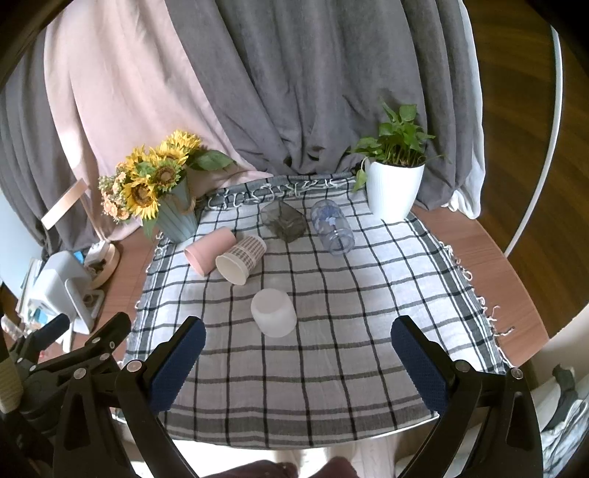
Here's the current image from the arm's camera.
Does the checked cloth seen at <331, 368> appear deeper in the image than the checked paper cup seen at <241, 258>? Nope.
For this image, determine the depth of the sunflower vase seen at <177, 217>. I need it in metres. Somewhere near 0.50 m.
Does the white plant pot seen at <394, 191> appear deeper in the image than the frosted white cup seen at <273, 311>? Yep.
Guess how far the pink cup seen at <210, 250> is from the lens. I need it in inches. It's roughly 17 in from the lens.
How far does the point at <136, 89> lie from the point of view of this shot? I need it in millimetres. Around 353 mm.
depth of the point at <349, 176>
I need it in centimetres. The depth is 62 cm.
